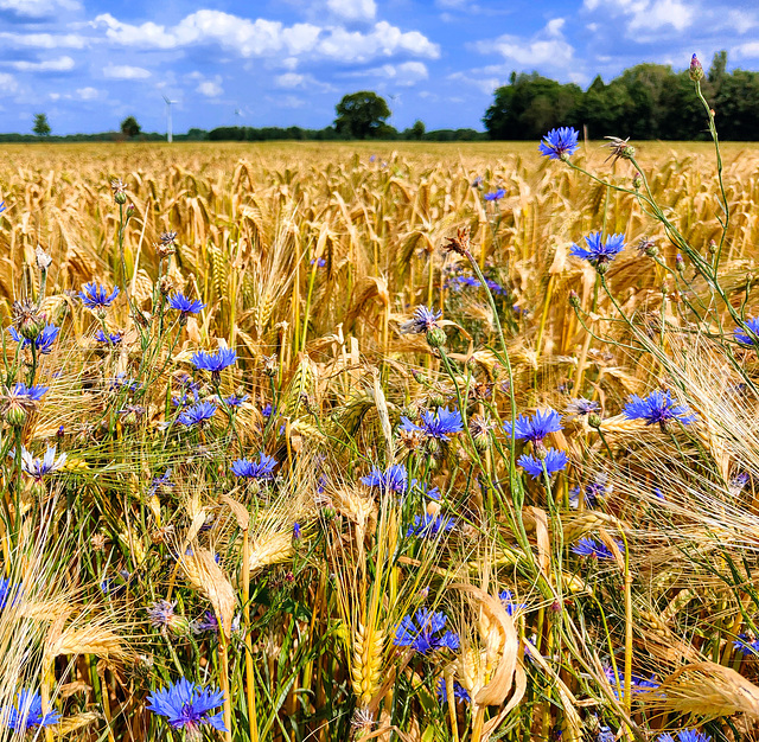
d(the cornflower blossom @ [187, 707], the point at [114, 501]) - 106 millimeters
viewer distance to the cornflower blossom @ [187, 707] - 483 millimeters
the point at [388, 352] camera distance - 502 millimeters
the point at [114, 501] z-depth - 494 millimeters
